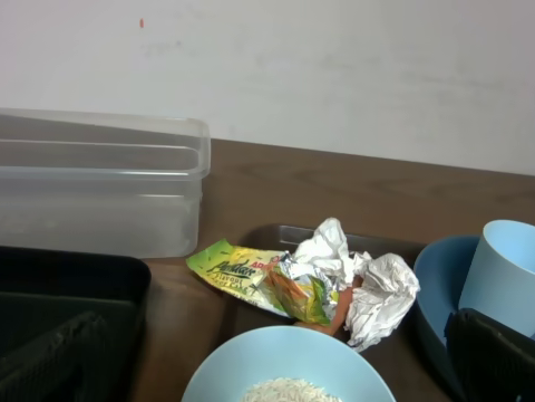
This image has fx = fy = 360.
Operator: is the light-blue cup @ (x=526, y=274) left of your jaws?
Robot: Nope
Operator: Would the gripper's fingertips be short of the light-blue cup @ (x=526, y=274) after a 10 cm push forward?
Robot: Yep
